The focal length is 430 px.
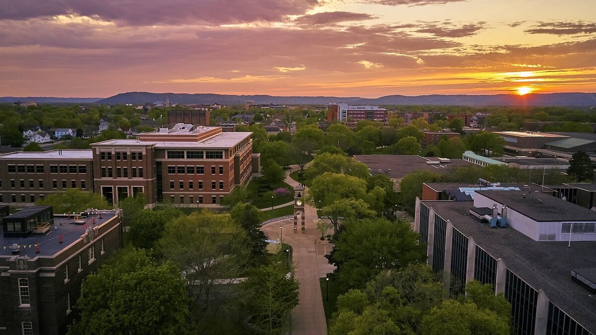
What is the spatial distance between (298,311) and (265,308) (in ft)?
18.3

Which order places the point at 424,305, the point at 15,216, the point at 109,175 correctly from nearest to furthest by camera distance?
the point at 424,305, the point at 15,216, the point at 109,175

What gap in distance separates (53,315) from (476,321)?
26075 millimetres

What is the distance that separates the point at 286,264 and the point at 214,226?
24.1 ft

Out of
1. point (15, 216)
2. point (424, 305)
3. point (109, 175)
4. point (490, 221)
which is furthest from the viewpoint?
point (109, 175)

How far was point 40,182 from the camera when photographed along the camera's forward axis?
7388cm

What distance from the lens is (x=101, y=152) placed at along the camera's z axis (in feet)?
236

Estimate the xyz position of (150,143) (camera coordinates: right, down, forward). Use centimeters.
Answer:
(-2507, -402, 7269)

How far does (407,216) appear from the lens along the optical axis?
2670 inches

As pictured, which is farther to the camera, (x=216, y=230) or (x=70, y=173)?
(x=70, y=173)

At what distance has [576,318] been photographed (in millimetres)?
21797

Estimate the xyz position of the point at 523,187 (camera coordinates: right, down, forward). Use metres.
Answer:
(26.93, 2.34, 50.94)

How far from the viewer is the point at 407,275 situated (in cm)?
3009

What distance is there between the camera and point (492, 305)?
962 inches

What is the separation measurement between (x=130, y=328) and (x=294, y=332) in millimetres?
13586

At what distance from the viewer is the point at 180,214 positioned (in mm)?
49562

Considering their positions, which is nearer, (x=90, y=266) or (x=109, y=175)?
(x=90, y=266)

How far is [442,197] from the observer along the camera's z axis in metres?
52.8

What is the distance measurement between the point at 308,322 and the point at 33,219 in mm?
23373

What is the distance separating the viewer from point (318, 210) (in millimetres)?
69188

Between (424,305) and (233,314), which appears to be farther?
(233,314)

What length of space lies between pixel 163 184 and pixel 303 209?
26737 millimetres

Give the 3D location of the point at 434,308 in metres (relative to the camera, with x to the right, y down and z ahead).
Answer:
(7.17, 7.41, 22.39)
